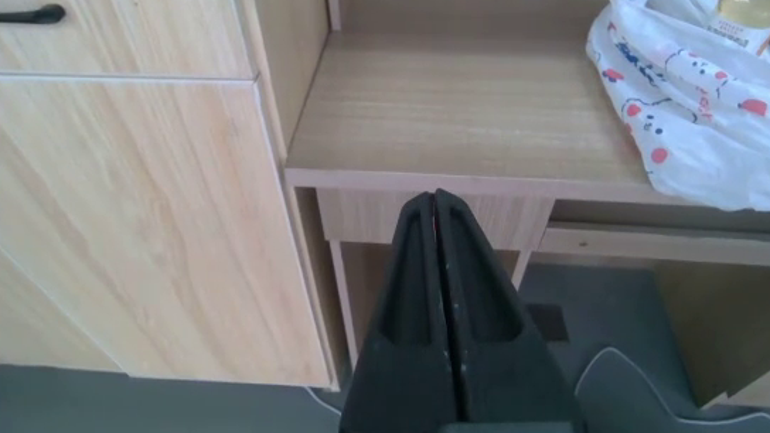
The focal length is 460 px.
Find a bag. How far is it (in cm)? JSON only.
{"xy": [731, 119], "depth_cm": 45.5}
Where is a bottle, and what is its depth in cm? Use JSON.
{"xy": [752, 7], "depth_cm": 49.9}
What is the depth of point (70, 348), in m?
0.908
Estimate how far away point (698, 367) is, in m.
1.008
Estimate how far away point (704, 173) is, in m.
0.461
